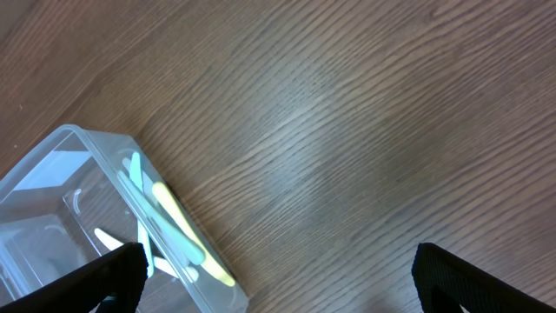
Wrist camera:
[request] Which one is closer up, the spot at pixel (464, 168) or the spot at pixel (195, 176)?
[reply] the spot at pixel (464, 168)
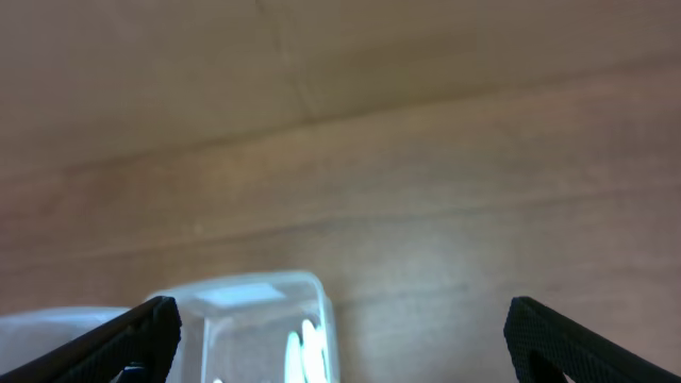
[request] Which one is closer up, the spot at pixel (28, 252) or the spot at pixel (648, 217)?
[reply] the spot at pixel (648, 217)
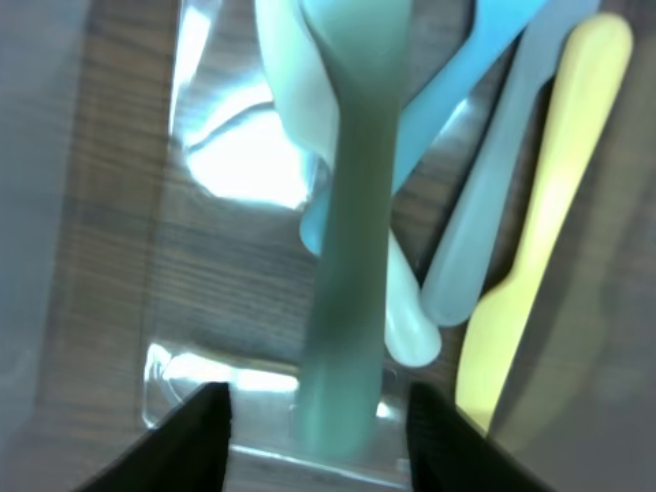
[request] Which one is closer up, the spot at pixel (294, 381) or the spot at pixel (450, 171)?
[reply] the spot at pixel (450, 171)
